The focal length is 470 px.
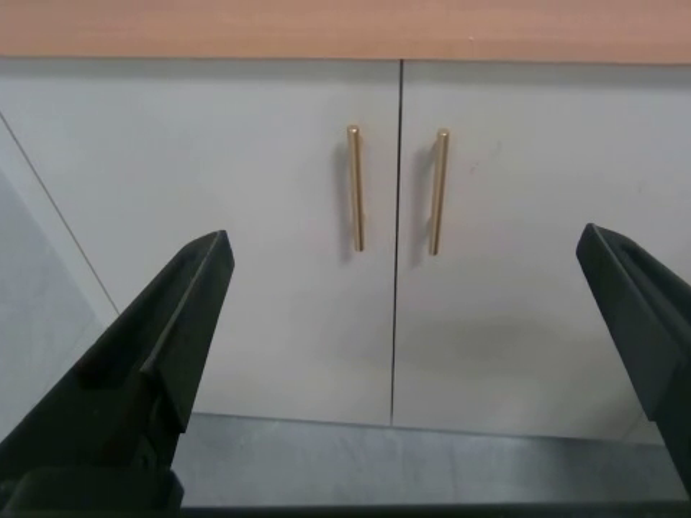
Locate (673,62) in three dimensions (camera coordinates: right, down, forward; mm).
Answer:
(245, -147, 337)

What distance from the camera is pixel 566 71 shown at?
36.0 centimetres

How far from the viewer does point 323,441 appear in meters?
0.880

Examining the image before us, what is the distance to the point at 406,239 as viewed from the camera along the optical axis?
0.500m

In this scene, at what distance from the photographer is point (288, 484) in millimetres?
836

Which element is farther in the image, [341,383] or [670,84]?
[341,383]

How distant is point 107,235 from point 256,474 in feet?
1.717

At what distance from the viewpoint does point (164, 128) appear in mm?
437

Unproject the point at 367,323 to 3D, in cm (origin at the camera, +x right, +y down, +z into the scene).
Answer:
(2.9, 8.2, 60.4)

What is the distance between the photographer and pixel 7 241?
0.517 meters

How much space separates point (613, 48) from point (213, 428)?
2.850ft

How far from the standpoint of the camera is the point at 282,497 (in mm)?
822

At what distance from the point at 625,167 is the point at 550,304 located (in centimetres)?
19.4

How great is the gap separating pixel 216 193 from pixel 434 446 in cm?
63.4

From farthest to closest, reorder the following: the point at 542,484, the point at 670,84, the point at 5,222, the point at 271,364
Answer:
the point at 542,484 > the point at 271,364 > the point at 5,222 > the point at 670,84

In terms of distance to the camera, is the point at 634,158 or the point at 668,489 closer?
the point at 634,158

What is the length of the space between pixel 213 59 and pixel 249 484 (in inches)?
28.51

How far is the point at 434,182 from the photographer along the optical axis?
43.6 cm

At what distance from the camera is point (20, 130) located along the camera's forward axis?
0.462 meters

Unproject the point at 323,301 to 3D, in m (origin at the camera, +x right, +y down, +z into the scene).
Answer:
(-0.027, 0.052, 0.583)

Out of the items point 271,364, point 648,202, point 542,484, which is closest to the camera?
point 648,202

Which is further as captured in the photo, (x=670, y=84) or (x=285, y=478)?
(x=285, y=478)

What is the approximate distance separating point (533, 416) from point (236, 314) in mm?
496
